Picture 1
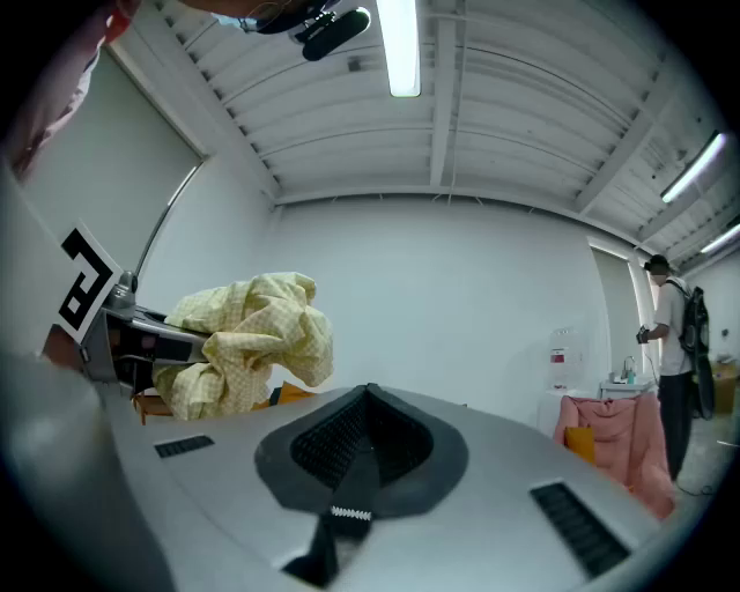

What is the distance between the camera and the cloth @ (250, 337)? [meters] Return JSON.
{"result_m": 0.147}
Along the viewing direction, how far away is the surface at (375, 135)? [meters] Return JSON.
{"result_m": 1.169}
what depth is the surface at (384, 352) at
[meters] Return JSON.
{"result_m": 1.254}
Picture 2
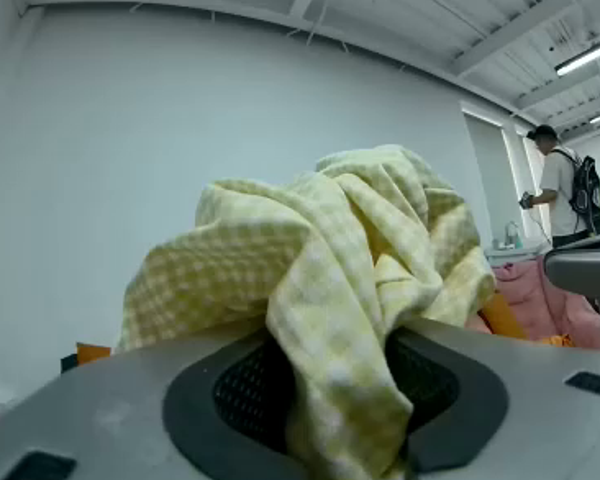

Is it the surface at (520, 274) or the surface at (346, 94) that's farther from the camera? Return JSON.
{"result": "surface at (346, 94)"}
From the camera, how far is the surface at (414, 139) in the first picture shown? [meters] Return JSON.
{"result_m": 1.159}
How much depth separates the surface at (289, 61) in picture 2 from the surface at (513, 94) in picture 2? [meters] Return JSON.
{"result_m": 0.977}
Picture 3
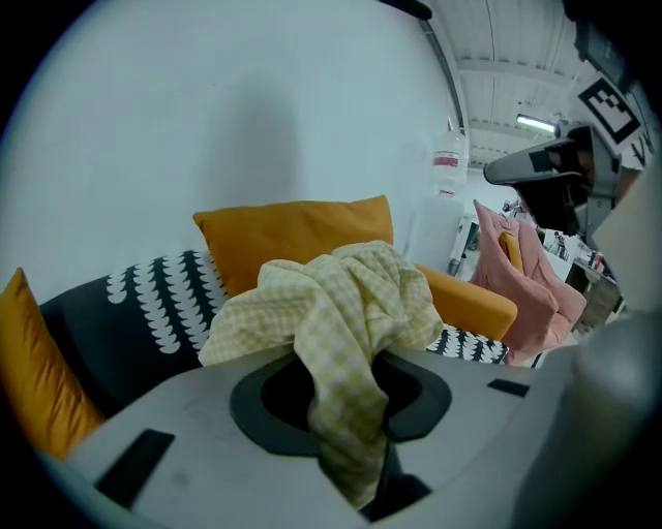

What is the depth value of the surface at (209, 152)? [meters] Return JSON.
{"result_m": 0.225}
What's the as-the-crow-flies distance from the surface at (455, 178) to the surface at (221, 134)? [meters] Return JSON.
{"result_m": 1.187}
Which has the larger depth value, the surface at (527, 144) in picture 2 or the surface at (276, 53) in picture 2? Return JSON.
{"result": "surface at (527, 144) in picture 2"}
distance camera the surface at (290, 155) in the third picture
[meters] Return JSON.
{"result_m": 0.348}
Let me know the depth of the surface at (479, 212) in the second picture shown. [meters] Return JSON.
{"result_m": 2.065}
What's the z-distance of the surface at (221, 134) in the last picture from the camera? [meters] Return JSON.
{"result_m": 0.225}
